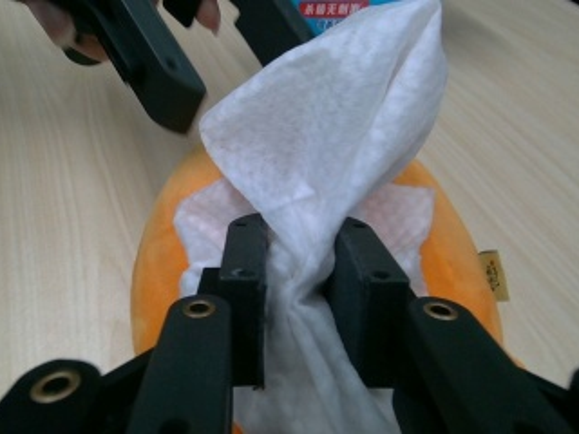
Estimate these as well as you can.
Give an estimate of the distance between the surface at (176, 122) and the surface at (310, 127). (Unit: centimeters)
4.4 cm.

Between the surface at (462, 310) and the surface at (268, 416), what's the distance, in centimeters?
4.5 cm.

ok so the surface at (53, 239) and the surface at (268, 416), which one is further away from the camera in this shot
The surface at (53, 239).

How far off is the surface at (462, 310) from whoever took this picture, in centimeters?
6.9 cm.

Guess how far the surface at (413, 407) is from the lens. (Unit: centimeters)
6.7 cm.

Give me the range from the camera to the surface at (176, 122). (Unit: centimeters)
11.6 cm.

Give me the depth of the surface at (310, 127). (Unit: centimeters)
9.7 cm.

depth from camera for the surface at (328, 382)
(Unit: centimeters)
8.0 cm.

